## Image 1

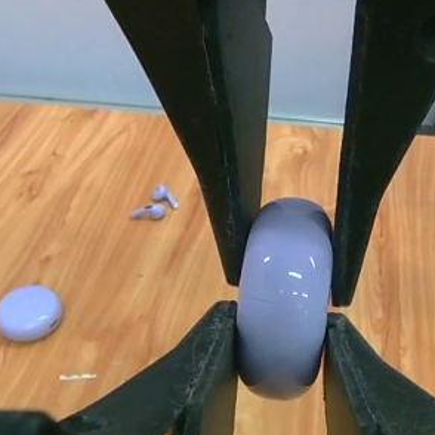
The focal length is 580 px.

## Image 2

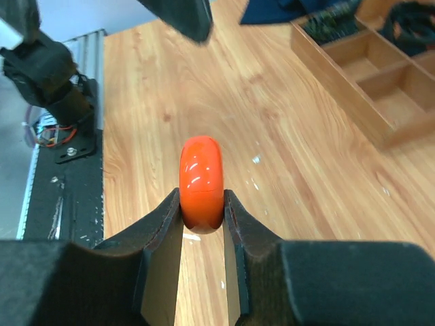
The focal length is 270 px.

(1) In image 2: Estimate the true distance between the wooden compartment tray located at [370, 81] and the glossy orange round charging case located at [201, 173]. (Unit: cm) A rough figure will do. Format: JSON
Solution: {"value_cm": 34}
